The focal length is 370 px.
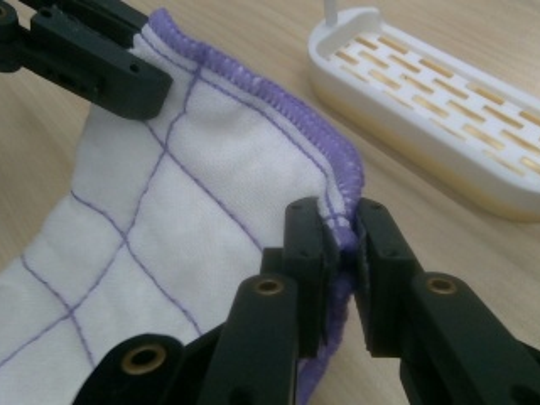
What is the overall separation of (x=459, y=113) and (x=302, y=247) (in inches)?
6.17

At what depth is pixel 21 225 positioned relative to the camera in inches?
8.22

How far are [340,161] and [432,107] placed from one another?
12.8 centimetres

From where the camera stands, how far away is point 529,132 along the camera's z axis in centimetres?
17.4

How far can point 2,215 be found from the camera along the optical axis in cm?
21.4

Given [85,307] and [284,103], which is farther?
[85,307]

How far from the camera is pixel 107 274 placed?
0.17 metres

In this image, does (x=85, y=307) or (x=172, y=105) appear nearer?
(x=172, y=105)

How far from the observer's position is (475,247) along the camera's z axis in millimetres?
162

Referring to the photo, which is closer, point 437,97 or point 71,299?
point 71,299

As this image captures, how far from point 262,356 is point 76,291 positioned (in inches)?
5.86

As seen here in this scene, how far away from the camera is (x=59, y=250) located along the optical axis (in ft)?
0.60

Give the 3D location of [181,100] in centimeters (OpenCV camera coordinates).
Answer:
(-2.8, -3.2, 11.8)

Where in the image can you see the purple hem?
(313,134)

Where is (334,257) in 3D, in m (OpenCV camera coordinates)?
(0.015, 0.013, 0.083)

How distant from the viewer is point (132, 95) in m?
0.10

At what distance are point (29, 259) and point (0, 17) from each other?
0.405 feet

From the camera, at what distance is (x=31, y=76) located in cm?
27.4
